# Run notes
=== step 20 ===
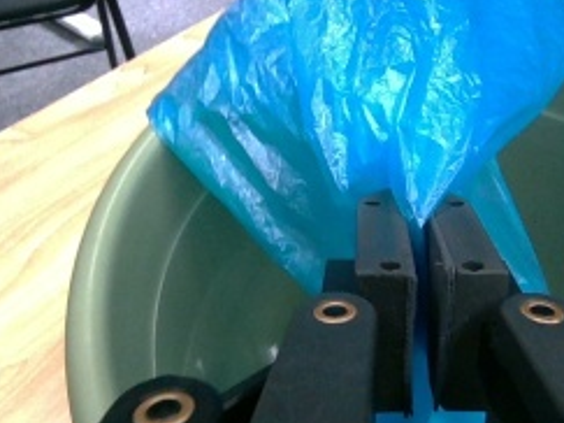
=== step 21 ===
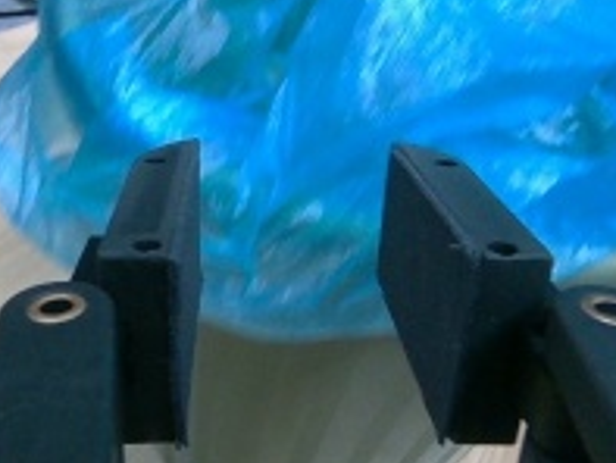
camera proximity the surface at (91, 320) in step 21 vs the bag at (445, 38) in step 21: the surface at (91, 320) in step 21
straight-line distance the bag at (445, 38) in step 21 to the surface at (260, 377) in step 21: 11cm
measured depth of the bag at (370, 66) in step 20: 12cm
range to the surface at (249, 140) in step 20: 13cm
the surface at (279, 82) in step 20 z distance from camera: 13cm
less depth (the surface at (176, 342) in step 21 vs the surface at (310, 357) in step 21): the surface at (176, 342) in step 21
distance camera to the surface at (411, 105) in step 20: 11cm
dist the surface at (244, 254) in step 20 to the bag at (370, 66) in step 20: 8cm
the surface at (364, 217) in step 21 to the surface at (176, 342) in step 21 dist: 9cm
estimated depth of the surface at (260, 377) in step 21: 21cm
